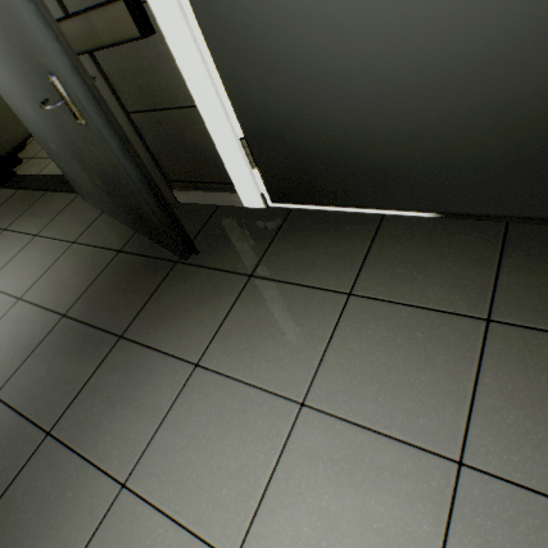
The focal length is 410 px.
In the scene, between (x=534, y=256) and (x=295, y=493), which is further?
(x=534, y=256)

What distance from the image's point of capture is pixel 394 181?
71.2 inches

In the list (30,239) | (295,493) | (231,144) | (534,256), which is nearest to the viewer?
(295,493)

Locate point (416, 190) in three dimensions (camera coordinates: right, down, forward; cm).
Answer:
(61, -36, 180)

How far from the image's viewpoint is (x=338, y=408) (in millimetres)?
1450

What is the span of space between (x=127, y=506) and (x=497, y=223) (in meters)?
1.77

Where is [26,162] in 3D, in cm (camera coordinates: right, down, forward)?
(-271, -122, 422)

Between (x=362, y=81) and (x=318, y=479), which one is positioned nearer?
(x=318, y=479)

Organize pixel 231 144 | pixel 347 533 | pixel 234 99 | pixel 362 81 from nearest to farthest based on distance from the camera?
1. pixel 347 533
2. pixel 362 81
3. pixel 234 99
4. pixel 231 144

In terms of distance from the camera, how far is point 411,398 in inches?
55.2

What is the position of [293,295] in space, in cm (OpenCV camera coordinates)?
(8, 9, 183)

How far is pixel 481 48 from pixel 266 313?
1.23 meters

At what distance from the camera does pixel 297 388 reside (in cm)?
154

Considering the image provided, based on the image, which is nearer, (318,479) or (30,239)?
(318,479)

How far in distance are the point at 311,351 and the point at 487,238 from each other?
849mm

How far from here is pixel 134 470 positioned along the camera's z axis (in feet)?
4.99

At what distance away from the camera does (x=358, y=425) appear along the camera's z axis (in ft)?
4.58

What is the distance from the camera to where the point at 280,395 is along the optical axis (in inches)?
60.8

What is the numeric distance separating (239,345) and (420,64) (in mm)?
1248

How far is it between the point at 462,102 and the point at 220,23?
956mm

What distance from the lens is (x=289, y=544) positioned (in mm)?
1236

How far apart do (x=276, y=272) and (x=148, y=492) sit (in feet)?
3.35

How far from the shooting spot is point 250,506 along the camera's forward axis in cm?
133
